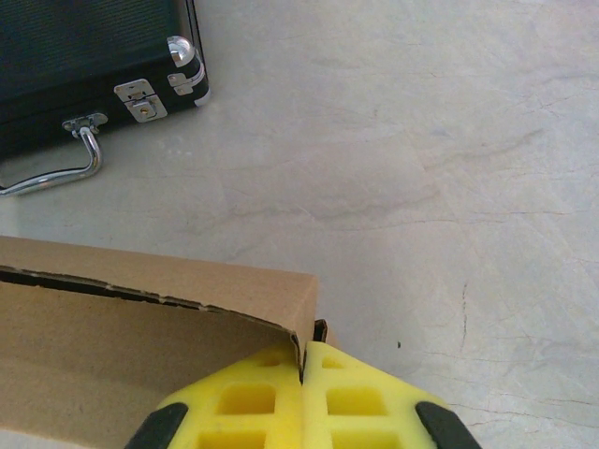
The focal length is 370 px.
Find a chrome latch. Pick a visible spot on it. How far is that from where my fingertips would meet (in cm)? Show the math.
Where the fingertips would meet: at (301, 364), depth ≈ 9.3 cm
Chrome latch: at (138, 95), depth ≈ 28.6 cm
Forward = object depth - fingertip depth = 28.6 - 9.3 = 19.3 cm
Right of the fingertips ≈ -12.5 cm
Down from the fingertips ≈ -13.7 cm
Straight-line distance = √(forward² + right² + down²) = √(19.3² + (-12.5)² + (-13.7)²) = 26.8 cm
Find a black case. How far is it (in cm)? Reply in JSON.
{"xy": [86, 65], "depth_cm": 27.0}
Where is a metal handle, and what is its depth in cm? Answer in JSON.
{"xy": [49, 180], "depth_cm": 30.1}
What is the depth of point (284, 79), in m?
0.328
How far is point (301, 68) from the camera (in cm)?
33.1
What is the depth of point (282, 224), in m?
0.270
